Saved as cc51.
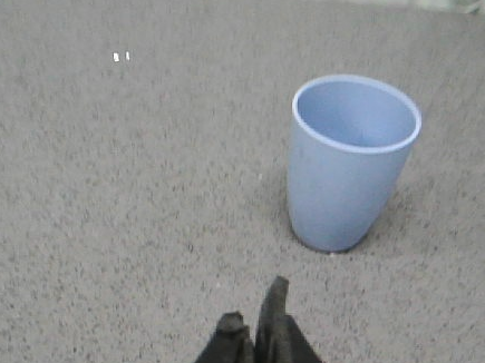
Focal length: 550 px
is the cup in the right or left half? Right
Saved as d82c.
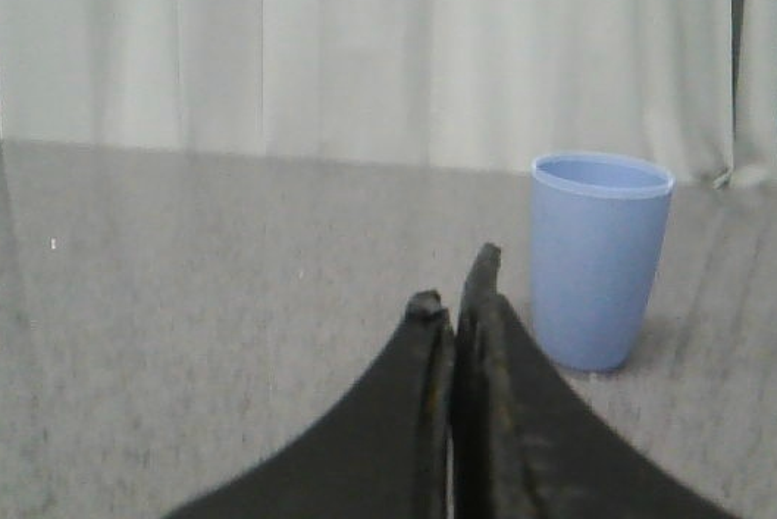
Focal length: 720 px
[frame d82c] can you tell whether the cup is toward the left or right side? Right
